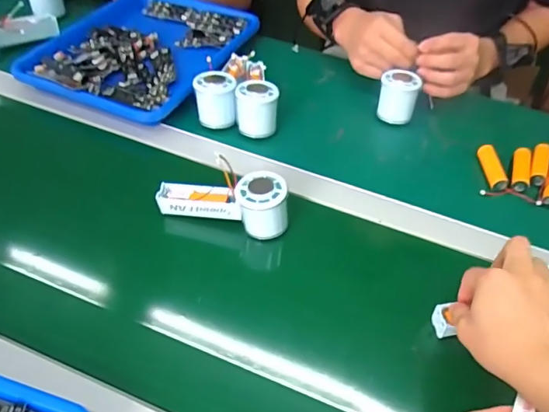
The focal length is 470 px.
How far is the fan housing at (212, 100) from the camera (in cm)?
65.1
